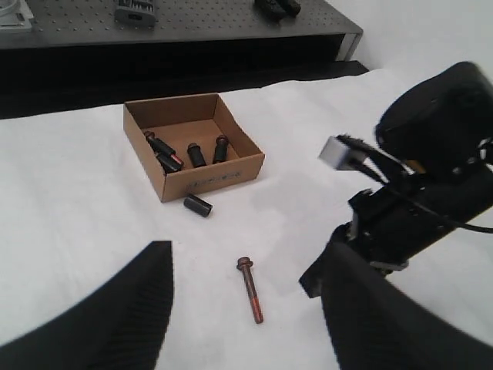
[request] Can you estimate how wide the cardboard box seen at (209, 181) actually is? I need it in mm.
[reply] 155 mm
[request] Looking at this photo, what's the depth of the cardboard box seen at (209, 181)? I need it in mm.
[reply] 502 mm
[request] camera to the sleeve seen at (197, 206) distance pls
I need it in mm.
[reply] 481 mm
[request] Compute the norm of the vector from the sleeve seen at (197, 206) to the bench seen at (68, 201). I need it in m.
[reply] 0.151 m
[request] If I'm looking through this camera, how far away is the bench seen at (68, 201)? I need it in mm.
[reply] 453 mm
